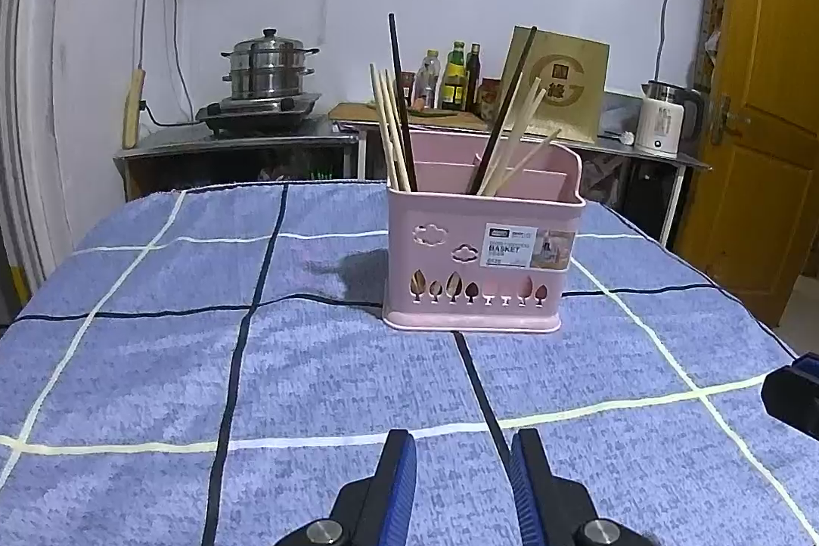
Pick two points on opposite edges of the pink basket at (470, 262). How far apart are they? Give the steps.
True size ≈ 13.9 cm
Edges: (388, 228), (575, 237)
Size in the image = sqrt((575 - 388)^2 + (237 - 228)^2) = 187 px
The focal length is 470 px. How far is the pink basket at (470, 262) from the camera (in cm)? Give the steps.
Distance from the camera = focal length * true size / size in the image = 470 * 13.9 / 187 = 34.9 cm
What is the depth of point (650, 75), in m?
1.583
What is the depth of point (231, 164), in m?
1.222
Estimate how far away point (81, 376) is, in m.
0.253
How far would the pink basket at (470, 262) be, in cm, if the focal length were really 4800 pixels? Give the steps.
Distance from the camera = focal length * true size / size in the image = 4800 * 13.9 / 187 = 356.8 cm
